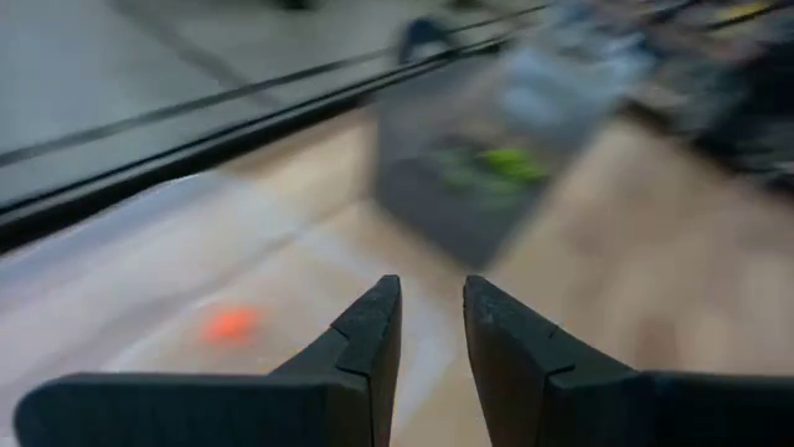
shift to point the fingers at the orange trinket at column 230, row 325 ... left 11 cm and down 7 cm
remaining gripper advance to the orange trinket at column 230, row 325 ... 10 cm
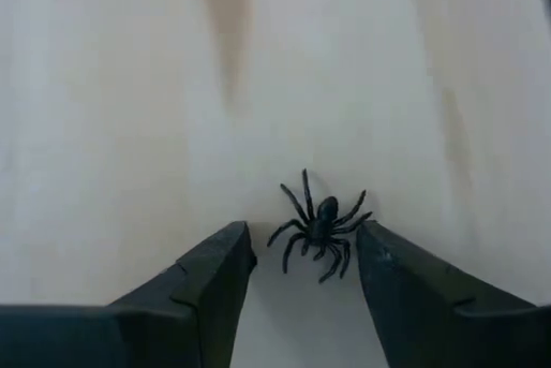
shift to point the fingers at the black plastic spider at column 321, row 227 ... right 0 cm and up 1 cm
